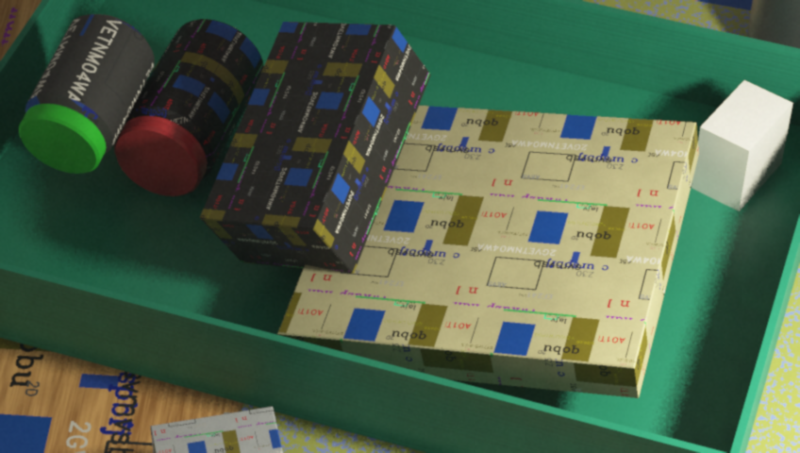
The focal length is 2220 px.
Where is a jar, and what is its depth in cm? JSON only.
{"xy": [189, 108], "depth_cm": 161.8}
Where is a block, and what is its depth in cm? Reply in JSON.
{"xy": [741, 144], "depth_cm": 161.0}
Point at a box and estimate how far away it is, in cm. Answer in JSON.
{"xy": [513, 252], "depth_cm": 152.0}
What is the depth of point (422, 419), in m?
1.470
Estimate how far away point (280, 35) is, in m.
1.595
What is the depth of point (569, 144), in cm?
158.6
